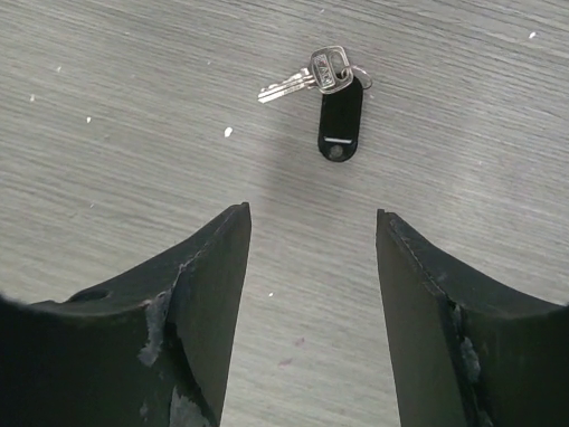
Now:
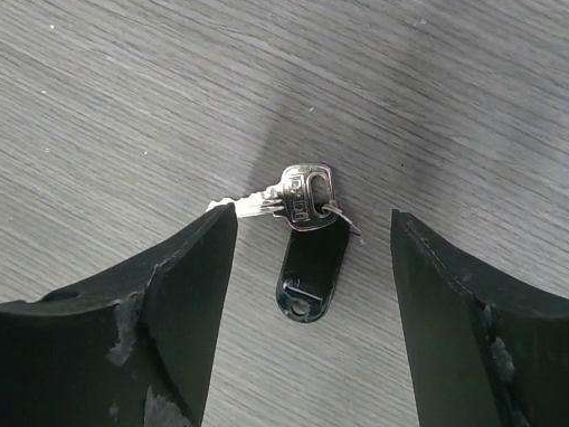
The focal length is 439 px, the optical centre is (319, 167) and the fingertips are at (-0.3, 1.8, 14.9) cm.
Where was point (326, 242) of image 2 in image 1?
[348, 98]
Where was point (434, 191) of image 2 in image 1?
[413, 51]
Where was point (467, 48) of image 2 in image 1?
out of view
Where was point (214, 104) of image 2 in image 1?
[254, 19]
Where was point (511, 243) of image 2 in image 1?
[470, 77]
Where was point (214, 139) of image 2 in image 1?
[257, 43]
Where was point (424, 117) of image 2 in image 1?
[397, 3]
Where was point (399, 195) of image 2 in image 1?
[390, 58]
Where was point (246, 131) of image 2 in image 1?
[280, 33]
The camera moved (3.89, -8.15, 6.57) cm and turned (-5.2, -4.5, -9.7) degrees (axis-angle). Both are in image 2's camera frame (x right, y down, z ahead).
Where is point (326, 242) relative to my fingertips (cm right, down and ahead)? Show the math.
Match in image 1: (348, 98)
Lens distortion: small
With the camera's turn undone = (348, 98) rotated by (5.2, 4.5, 9.7) degrees = (399, 65)
Shift in y = 65 - 242 = -177 px
Pixels from centre = 65 - 167 = -102 px
Depth = (focal length * move down - pixels from centre * move ahead) / shift = (439 * (-8.15) - (-102) * 6.57) / (-177) = (-3577.85 - (-670.14)) / (-177) = -2907.71 / (-177) = 16.4 cm
Right of the camera = (x - centre x) * depth / focal length = (326 - 319) * 16.4 / 439 = 0.3 cm
Down from the camera = (y - centre y) * depth / focal length = (242 - 167) * 16.4 / 439 = 2.8 cm
From the fingertips = (right, down, depth) - fingertips = (0.3, 2.8, 16.4) - (-0.3, 1.8, 14.9) = (0.6, 1.0, 1.5) cm
Would the fingertips close on that exact spot? maybe
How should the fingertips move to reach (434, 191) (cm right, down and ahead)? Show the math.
Match in image 1: (413, 51)
Lens distortion: small
With the camera's turn undone = (413, 51) rotated by (5.2, 4.5, 9.7) degrees = (476, 26)
Shift in y = 26 - 191 = -165 px
Pixels from centre = 26 - 167 = -141 px
Depth = (focal length * move down - pixels from centre * move ahead) / shift = (439 * (-8.15) - (-141) * 6.57) / (-165) = (-3577.85 - (-926.37)) / (-165) = -2651.48 / (-165) = 16.1 cm
Right of the camera = (x - centre x) * depth / focal length = (434 - 319) * 16.1 / 439 = 4.2 cm
Down from the camera = (y - centre y) * depth / focal length = (191 - 167) * 16.1 / 439 = 0.9 cm
From the fingertips = (right, down, depth) - fingertips = (4.2, 0.9, 16.1) - (-0.3, 1.8, 14.9) = (4.5, -0.9, 1.2) cm
Would the fingertips close on that exact spot? maybe
